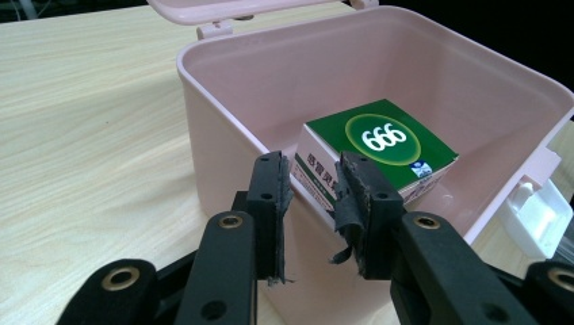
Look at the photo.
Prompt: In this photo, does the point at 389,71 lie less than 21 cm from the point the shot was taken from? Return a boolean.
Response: False

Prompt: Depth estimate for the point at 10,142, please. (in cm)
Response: 24.9 cm.

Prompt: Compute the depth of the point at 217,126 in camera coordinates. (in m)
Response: 0.130 m.

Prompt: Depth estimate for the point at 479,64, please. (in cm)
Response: 23.1 cm.

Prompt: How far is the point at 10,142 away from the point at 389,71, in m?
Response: 0.345 m.

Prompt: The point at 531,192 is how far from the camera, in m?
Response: 0.128 m.

